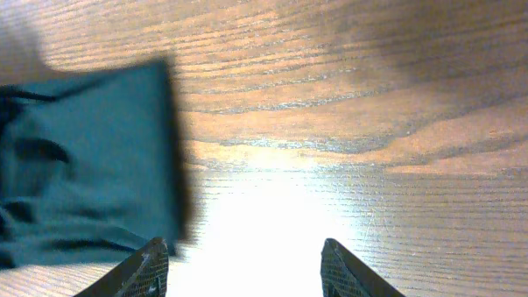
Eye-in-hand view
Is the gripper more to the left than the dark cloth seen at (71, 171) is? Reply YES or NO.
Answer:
NO
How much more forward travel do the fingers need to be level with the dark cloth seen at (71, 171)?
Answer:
19.2 centimetres
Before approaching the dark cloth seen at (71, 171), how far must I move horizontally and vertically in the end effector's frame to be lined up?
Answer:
left: 18.5 centimetres, down: 6.7 centimetres
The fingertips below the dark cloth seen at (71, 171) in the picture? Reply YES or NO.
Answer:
YES
